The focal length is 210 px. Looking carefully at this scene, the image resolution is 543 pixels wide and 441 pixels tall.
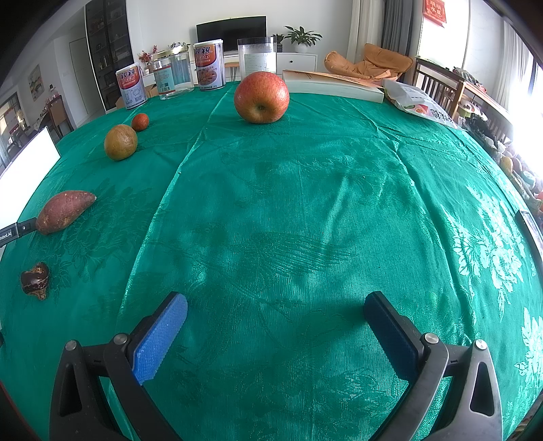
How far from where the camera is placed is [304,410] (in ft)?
0.249

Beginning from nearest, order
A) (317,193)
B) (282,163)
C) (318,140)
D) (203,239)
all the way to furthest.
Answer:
(203,239)
(317,193)
(282,163)
(318,140)

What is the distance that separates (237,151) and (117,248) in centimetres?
14.5

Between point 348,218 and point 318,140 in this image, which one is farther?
point 318,140

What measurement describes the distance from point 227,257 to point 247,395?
8.3 cm

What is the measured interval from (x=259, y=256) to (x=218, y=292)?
3.4cm

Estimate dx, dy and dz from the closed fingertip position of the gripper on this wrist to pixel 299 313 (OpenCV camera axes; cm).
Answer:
(1.2, 0.8, -2.1)

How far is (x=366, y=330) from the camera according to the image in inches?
3.96

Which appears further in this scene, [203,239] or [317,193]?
[317,193]

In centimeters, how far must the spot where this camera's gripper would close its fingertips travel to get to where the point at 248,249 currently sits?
3.2

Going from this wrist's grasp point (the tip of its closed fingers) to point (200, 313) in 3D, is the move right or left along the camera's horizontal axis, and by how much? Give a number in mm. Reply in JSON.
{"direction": "left", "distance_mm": 43}

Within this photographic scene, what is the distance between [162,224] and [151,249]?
23 mm

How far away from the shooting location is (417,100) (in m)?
0.281

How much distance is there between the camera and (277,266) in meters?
0.126

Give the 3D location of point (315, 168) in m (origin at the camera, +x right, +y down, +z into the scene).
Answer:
(0.037, -0.059, 0.183)

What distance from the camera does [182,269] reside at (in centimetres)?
12.4

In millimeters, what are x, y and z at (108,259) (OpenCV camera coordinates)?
(-130, 21, 125)

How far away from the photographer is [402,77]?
4.634ft

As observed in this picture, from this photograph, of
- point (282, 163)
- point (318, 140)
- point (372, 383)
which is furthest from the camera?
point (318, 140)

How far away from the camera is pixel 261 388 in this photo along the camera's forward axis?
84 millimetres

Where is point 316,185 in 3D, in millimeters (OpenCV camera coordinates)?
(35, -39, 168)

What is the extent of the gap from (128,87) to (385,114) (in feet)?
1.849

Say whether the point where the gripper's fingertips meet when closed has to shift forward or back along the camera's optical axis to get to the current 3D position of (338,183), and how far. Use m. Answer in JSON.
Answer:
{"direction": "forward", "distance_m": 0.041}

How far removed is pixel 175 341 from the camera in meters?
0.097

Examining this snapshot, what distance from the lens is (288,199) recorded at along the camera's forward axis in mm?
159

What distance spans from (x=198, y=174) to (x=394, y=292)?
18.5cm

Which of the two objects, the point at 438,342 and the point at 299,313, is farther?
the point at 299,313
